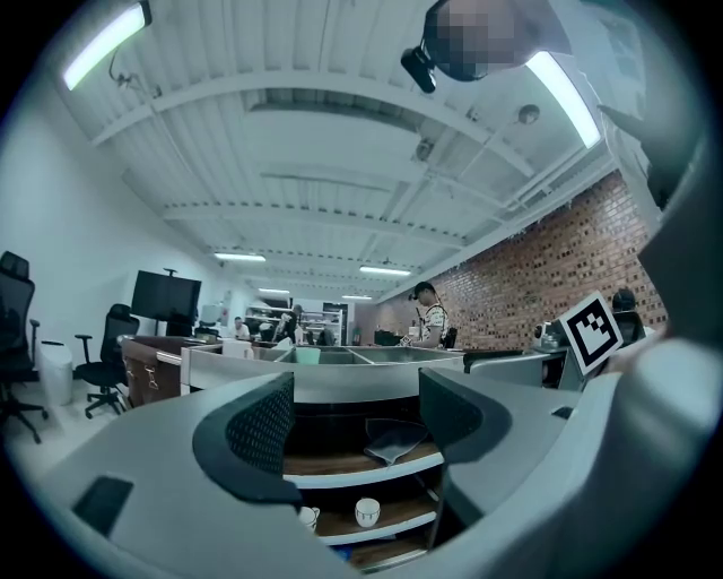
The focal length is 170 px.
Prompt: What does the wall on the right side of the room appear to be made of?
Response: Brick

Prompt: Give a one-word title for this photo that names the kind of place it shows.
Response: Workspace

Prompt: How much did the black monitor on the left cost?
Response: Can't tell from the photo

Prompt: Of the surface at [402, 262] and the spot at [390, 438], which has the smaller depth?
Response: The spot at [390, 438] is closest.

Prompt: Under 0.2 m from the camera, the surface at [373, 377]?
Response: no

